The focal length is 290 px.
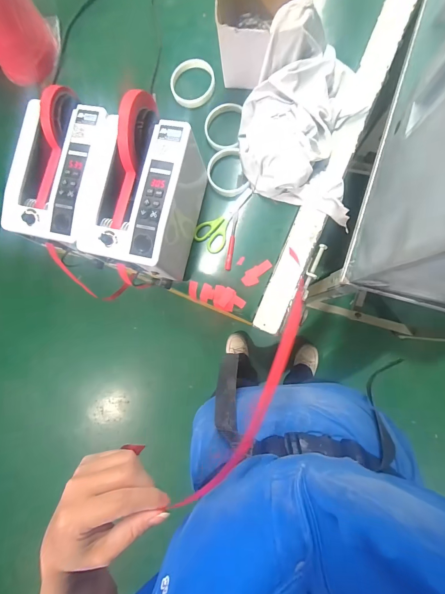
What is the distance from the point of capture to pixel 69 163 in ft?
1.42

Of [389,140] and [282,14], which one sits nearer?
[282,14]

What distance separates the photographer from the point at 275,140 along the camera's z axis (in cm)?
48.3

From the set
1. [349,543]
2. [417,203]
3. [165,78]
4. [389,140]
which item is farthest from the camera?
[165,78]

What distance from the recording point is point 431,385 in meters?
1.23

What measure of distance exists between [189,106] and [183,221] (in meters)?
0.23

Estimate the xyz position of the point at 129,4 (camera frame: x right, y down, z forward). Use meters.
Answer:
(-0.199, -0.614, 0.621)

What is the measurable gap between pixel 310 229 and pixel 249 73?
1.031ft

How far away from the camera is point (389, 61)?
20.91 inches

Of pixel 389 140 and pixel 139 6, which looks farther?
pixel 139 6

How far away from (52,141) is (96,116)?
0.08 meters

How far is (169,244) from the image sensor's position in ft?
1.75

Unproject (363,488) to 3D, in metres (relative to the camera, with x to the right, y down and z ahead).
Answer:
(0.098, 0.135, 0.211)

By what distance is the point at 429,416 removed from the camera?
4.002 ft

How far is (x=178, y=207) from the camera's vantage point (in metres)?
0.53

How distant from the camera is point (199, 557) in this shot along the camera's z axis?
0.20 meters

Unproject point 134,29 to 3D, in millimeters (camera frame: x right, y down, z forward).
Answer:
(-185, -552, 610)

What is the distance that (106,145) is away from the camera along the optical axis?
42.8 cm

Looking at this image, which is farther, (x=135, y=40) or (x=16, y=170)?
(x=135, y=40)

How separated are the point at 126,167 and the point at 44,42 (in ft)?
1.39

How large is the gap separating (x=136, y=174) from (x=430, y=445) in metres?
1.42

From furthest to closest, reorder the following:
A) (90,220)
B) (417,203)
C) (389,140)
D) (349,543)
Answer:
1. (389,140)
2. (90,220)
3. (417,203)
4. (349,543)

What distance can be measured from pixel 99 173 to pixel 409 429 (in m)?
1.39
